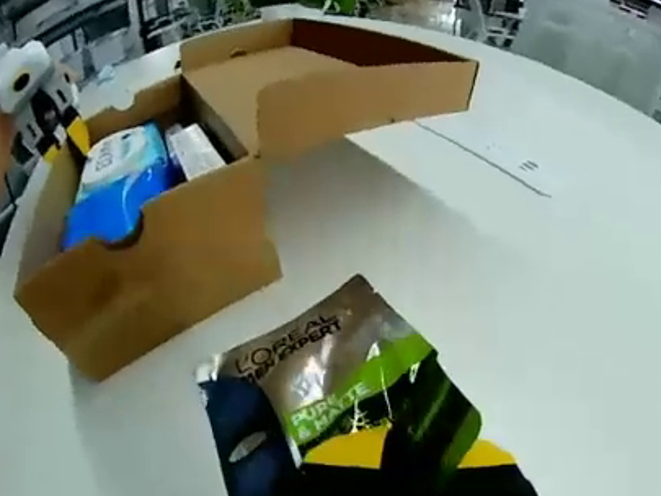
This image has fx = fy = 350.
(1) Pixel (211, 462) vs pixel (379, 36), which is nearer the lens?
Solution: pixel (211, 462)
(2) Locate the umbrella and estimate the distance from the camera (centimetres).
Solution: not visible
